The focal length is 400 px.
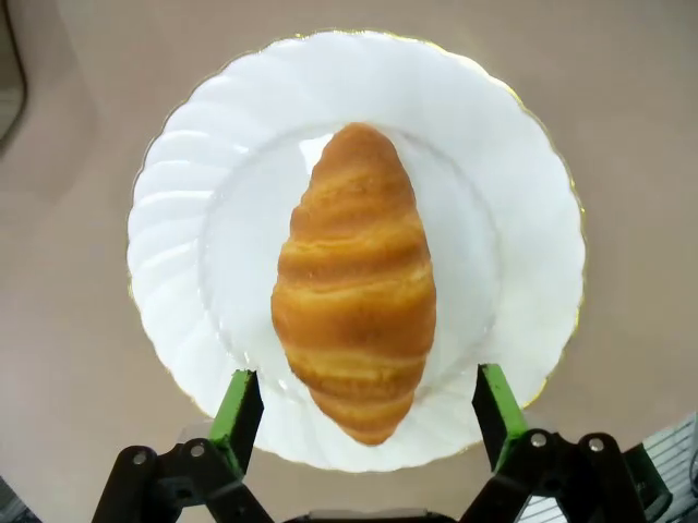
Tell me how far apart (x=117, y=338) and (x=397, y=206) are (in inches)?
7.58

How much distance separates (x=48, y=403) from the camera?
0.256 meters

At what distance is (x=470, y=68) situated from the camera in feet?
0.451

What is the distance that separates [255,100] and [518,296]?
0.146 meters

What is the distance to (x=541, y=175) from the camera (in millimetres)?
149

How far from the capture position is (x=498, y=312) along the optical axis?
0.578ft

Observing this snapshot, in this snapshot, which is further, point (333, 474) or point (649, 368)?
point (333, 474)

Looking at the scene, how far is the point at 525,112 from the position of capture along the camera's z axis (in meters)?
0.141

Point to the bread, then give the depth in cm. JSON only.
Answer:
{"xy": [354, 283], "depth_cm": 14.0}

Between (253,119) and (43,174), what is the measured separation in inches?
6.02

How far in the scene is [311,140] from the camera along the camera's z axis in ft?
0.525

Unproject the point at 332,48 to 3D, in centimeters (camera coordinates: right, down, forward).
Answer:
(-0.7, -8.9, 14.1)

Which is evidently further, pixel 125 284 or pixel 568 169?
pixel 125 284

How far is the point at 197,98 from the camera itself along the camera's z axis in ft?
0.501

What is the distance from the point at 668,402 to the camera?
0.633ft

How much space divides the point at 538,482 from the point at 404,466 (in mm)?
140

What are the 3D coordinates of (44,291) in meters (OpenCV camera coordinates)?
(-0.212, 0.015, 0.215)

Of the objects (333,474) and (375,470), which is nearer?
(375,470)
